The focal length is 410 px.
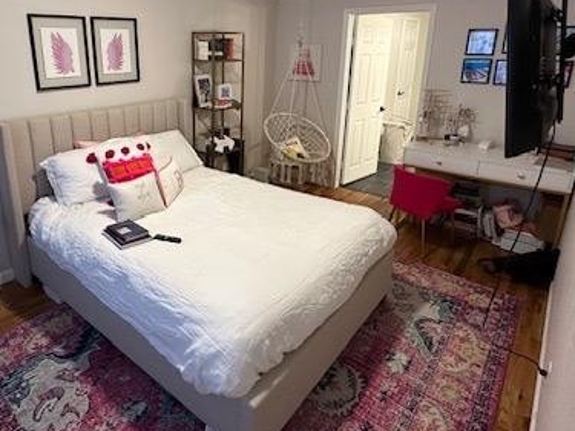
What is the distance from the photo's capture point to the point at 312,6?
4.21 metres

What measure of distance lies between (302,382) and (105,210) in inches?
57.8

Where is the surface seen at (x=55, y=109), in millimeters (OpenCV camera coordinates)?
(-1651, -750, 2600)

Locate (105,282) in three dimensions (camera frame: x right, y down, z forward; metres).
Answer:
(-0.91, 0.32, 1.96)

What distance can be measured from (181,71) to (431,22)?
2.29m

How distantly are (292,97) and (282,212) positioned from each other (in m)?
2.57

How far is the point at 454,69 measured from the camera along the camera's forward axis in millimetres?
3777

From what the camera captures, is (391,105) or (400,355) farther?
(391,105)

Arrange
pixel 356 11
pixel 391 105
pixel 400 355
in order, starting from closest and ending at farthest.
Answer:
pixel 400 355
pixel 356 11
pixel 391 105

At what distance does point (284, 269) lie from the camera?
194cm

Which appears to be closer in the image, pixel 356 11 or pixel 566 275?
pixel 566 275

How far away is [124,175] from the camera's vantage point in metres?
2.39

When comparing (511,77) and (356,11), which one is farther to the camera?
(356,11)

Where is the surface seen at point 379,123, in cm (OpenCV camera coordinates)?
(110, -119, 524)

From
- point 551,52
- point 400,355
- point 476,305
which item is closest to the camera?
point 551,52

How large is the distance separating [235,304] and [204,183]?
4.88ft

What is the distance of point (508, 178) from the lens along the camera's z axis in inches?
135

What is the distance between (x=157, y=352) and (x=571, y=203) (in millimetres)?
2883

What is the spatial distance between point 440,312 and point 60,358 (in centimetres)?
228

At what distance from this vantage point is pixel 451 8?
11.8 feet

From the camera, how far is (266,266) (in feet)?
6.39

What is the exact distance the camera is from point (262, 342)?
164 cm

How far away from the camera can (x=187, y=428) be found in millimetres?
1932
